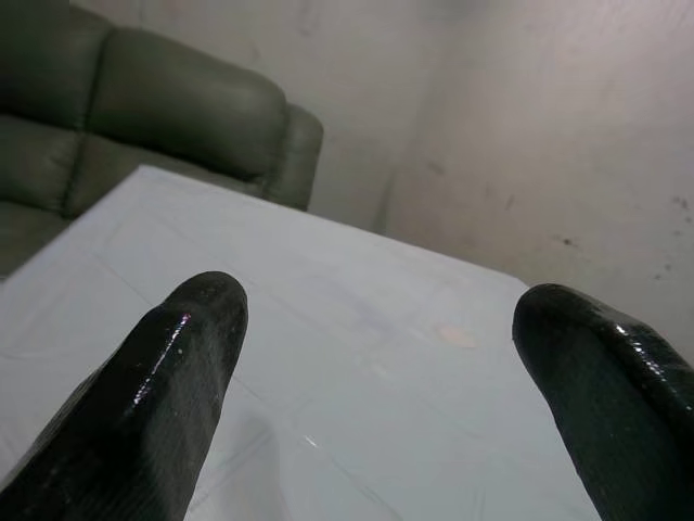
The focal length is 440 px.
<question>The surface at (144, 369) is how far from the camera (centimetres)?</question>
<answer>6.3 centimetres</answer>
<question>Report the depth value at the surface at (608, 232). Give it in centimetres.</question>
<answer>87.5 centimetres</answer>
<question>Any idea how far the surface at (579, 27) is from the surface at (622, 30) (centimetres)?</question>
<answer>13.2 centimetres</answer>
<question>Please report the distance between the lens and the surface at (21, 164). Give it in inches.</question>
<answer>40.4 inches</answer>
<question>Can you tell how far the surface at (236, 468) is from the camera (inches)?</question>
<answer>7.9 inches</answer>
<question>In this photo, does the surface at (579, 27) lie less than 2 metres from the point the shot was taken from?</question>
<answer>Yes</answer>
